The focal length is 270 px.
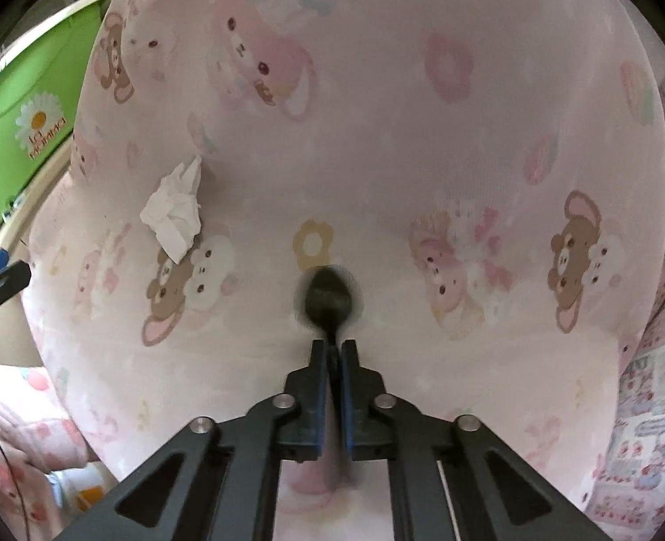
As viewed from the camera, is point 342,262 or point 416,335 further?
point 342,262

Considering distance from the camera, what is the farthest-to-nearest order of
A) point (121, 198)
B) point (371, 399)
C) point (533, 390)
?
point (121, 198) → point (533, 390) → point (371, 399)

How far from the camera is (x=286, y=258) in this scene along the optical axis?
0.515 feet

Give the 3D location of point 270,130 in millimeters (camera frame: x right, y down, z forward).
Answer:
(-33, -75, 128)

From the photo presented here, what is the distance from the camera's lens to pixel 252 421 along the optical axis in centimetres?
6.2

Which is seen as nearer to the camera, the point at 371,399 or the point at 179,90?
the point at 371,399

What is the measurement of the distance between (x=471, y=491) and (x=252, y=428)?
56mm

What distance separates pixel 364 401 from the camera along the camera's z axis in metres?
0.074

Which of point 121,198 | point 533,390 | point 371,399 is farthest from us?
point 121,198

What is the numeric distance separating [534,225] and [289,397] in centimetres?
15.3

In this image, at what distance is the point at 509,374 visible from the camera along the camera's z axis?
0.387ft

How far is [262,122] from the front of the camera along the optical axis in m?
0.125

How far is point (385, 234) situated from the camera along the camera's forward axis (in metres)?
0.158

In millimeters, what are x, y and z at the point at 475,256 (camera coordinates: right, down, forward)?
(87, -9, 147)

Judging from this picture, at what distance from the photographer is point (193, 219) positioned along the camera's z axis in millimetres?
156

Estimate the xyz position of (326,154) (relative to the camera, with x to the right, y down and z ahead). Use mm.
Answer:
(-3, -60, 131)

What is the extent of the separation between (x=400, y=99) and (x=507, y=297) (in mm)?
126

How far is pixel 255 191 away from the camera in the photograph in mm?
170

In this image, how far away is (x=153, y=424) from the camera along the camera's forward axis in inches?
4.23

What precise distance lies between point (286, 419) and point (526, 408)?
132 millimetres

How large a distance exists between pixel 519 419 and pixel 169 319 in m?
0.209

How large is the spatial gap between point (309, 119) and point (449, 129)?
6.5cm
